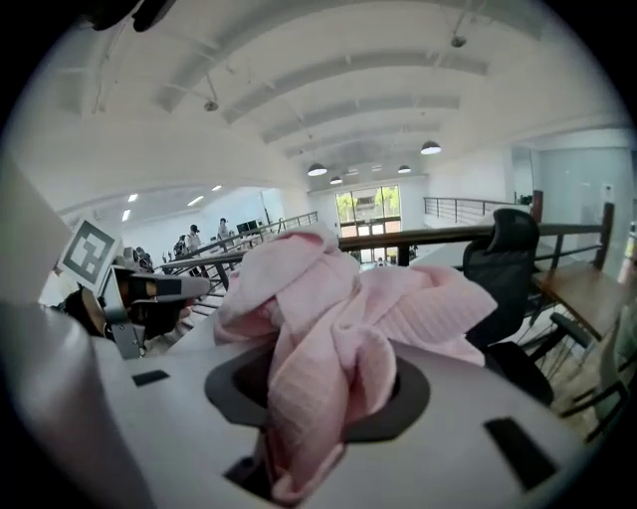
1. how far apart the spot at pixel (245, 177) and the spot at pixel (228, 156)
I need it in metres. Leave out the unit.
0.64
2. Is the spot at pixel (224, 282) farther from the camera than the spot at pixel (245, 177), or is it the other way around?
spot at pixel (245, 177)
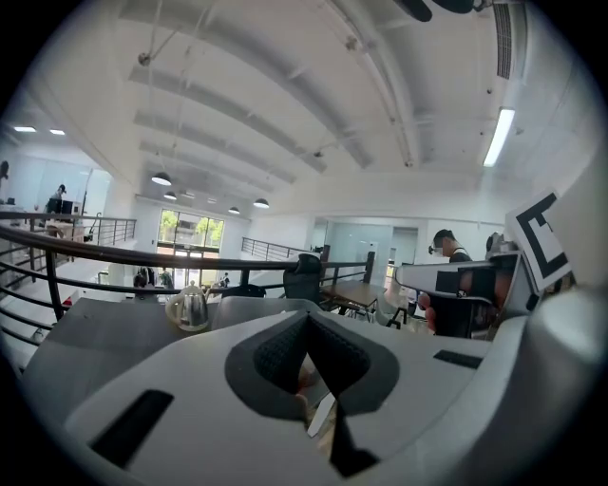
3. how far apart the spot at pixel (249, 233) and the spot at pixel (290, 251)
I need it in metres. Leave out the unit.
3.03
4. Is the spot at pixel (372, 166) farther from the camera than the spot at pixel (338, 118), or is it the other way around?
spot at pixel (372, 166)
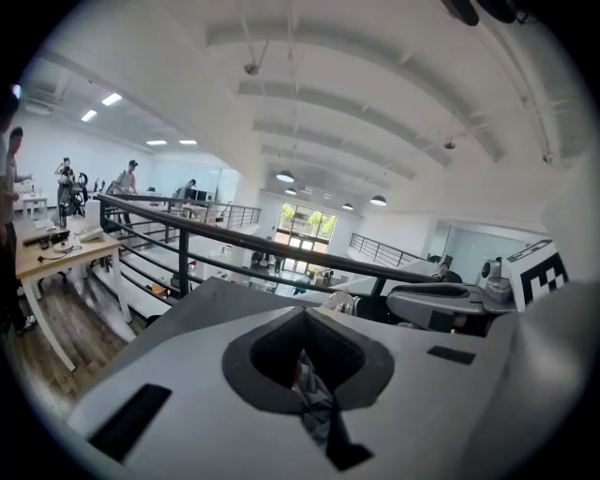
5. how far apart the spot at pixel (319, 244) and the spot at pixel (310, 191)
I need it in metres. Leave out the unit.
2.76
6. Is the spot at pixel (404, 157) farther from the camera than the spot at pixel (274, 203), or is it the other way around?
spot at pixel (274, 203)
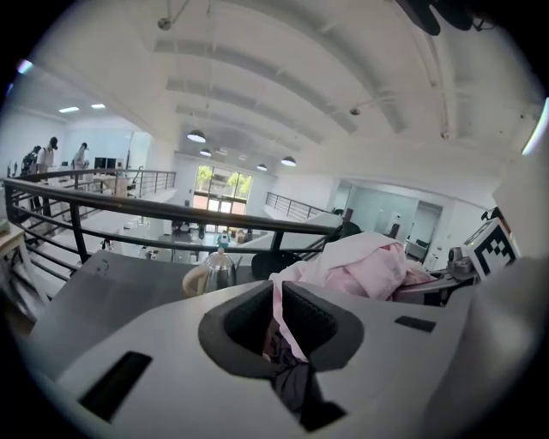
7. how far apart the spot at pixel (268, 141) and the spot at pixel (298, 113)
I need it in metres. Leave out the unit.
2.05
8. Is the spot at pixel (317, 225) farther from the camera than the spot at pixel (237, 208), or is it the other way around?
spot at pixel (237, 208)
